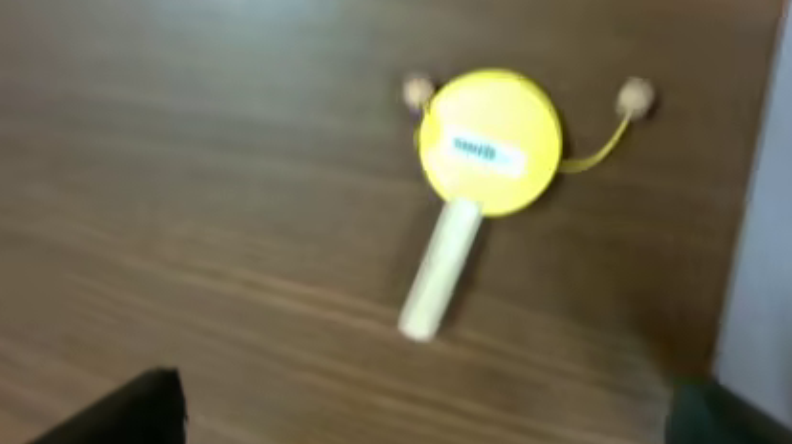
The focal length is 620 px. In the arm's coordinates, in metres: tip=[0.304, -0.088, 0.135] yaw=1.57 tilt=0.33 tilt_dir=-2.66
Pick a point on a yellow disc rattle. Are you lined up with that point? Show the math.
Yellow disc rattle: pixel (490, 140)
Where the gripper would land: (485, 213)
Offset right in the image ≈ 0.002 m
Offset up in the image ≈ 0.027 m
Image right, in the arm's axes = (cos(yaw), sin(yaw)) = (cos(1.57), sin(1.57)) = (0.001, 1.000)
Image up, in the arm's axes = (-sin(yaw), cos(yaw)) = (-1.000, 0.001)
Move = offset right × image right + offset up × image up = 0.002 × (0.001, 1.000) + 0.027 × (-1.000, 0.001) = (-0.027, 0.002) m
Target = tip + move = (0.304, -0.088) + (-0.027, 0.002) = (0.277, -0.086) m
Length of the move = √((-0.027)² + 0.002²) = 0.027 m
Lined up (within 0.02 m)? 0.027 ≥ 0.02, so no
